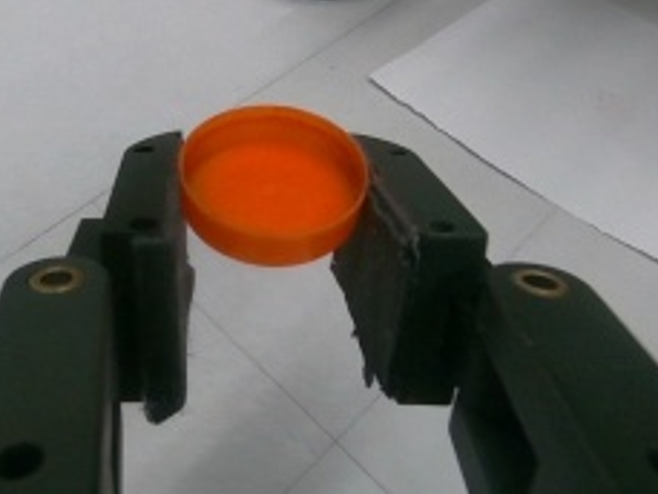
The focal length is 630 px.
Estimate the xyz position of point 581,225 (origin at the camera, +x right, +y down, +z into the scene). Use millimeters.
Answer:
(71, -6, 193)

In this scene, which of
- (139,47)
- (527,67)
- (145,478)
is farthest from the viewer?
(527,67)

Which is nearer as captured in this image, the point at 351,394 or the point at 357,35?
the point at 351,394

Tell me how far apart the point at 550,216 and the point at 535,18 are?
0.093 meters

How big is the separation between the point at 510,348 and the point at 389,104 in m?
0.150

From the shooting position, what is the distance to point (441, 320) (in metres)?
0.082

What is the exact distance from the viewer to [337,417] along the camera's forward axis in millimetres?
148

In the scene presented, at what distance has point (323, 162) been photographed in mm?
90

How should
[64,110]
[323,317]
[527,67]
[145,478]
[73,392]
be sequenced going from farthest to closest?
[527,67], [64,110], [323,317], [145,478], [73,392]

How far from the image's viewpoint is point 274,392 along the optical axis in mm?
148

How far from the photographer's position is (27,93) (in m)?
0.187

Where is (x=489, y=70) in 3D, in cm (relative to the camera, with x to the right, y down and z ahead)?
(5.3, -6.0, 22.5)

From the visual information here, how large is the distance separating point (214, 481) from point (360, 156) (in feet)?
0.273

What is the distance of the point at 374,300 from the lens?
0.089 m

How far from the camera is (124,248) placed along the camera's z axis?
0.070m

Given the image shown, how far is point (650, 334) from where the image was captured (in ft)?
0.576

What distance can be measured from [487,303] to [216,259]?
0.102 m

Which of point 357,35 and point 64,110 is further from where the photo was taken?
point 357,35

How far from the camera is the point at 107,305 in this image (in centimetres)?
6.5

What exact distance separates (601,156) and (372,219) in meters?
0.145

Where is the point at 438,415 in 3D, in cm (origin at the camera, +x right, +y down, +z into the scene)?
(2.5, 3.9, 15.3)

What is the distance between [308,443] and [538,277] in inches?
3.20

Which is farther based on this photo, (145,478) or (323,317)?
(323,317)
